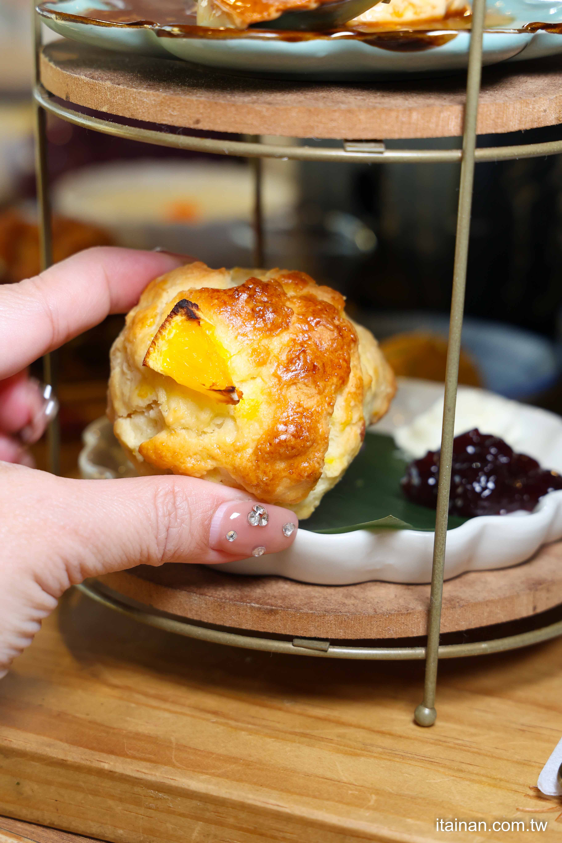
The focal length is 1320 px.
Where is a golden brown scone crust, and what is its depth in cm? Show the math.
Position in the image: (270, 374)
Edges: (111, 369), (389, 400)
Size in the image = √((389 - 111)² + (400 - 369)²) = 280 px
True size ≈ 6.2 cm
Distance from the camera = focal length · true size / size in the image = 1320 · 6.2 / 280 = 29.2 cm
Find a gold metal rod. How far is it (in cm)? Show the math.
Position in the image: (44, 242)
Edges: (34, 13), (54, 471)
Size in the image = √((54 - 34)² + (471 - 13)²) = 458 px
True size ≈ 11.5 cm
Distance from the camera = focal length · true size / size in the image = 1320 · 11.5 / 458 = 33.1 cm
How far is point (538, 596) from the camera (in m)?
0.304
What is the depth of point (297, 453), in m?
0.285
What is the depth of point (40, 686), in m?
0.312
